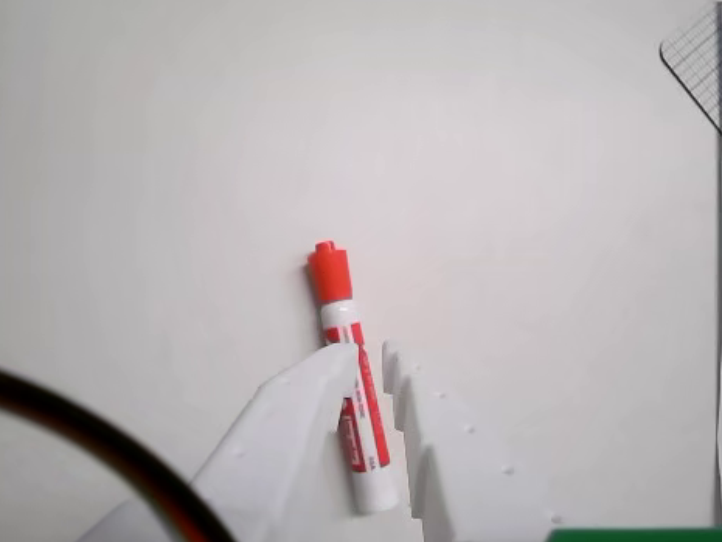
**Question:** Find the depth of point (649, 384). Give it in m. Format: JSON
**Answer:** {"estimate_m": 0.293}

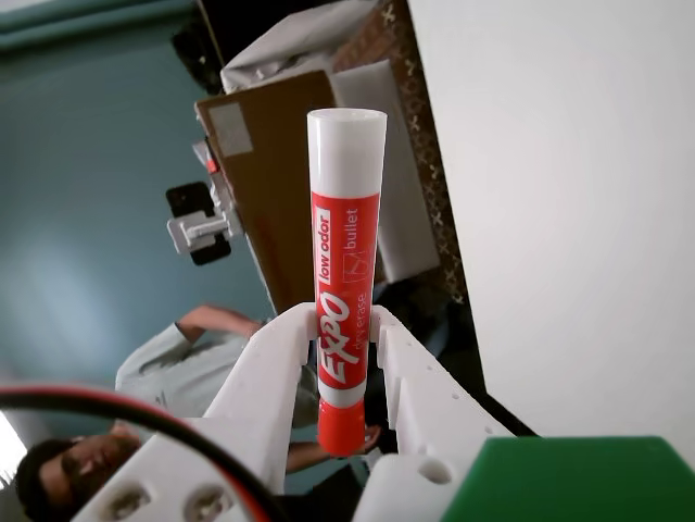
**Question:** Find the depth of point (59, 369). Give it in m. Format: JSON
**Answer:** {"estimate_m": 2.283}

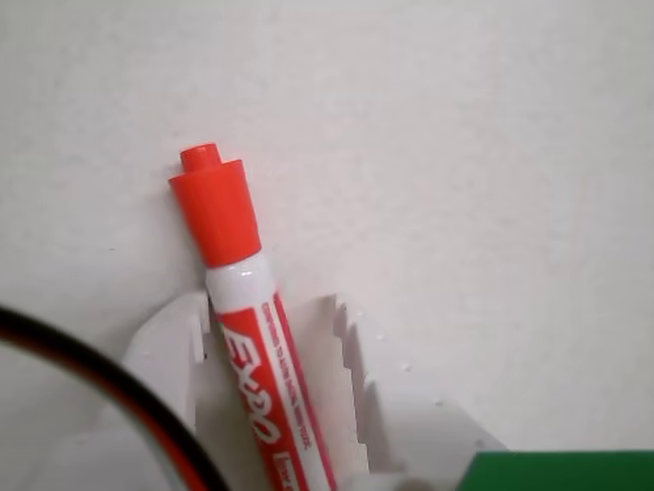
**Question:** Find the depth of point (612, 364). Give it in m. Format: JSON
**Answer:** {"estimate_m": 0.157}

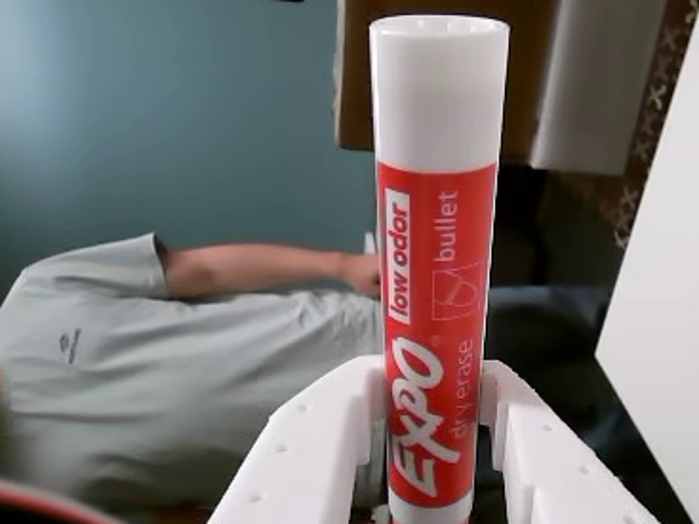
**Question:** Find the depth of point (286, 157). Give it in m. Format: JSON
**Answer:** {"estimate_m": 3.191}

